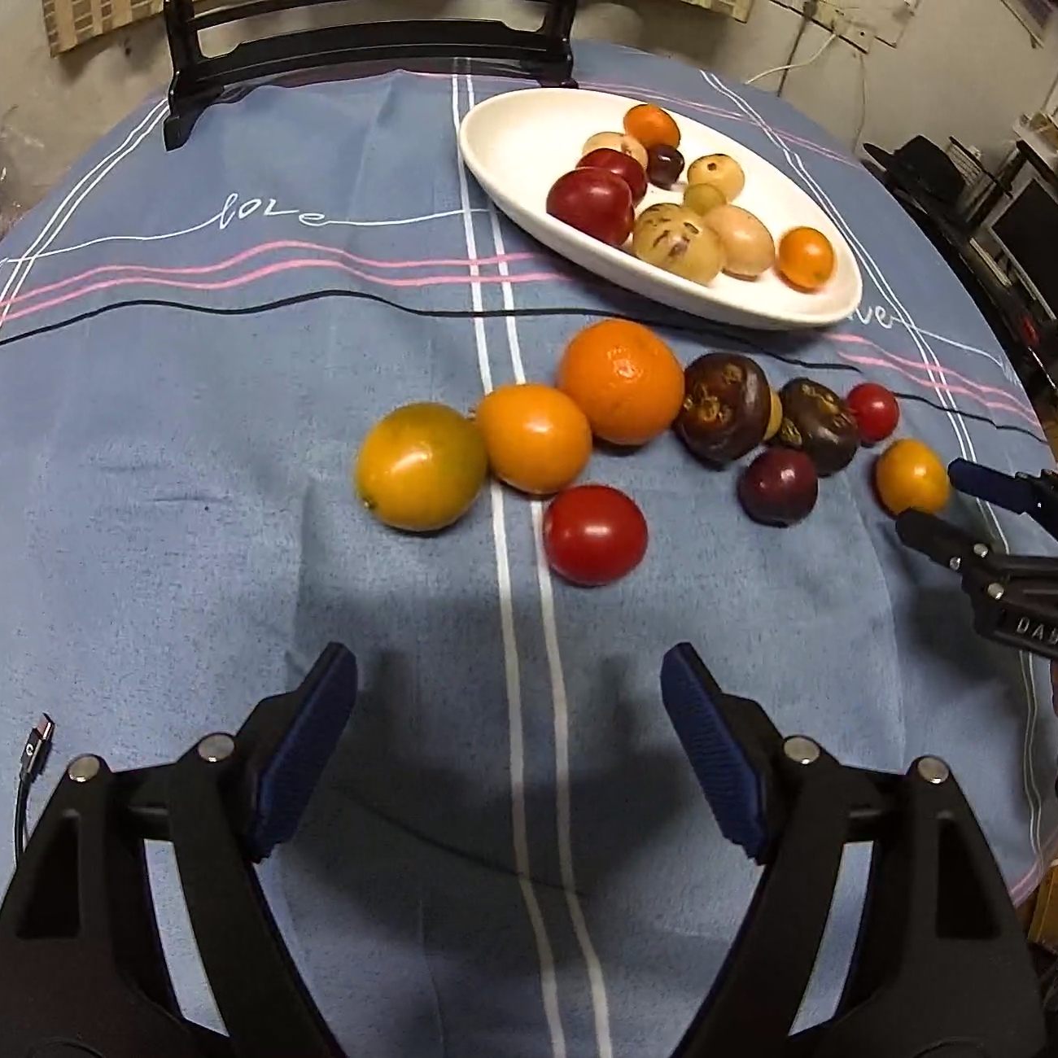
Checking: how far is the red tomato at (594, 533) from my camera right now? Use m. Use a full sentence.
The red tomato at (594, 533) sits 0.143 m from the camera.
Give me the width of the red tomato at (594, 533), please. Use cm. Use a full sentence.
The true width of the red tomato at (594, 533) is 3.2 cm.
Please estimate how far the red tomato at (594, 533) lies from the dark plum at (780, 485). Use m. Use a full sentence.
The vector from the red tomato at (594, 533) to the dark plum at (780, 485) has a length of 0.080 m.
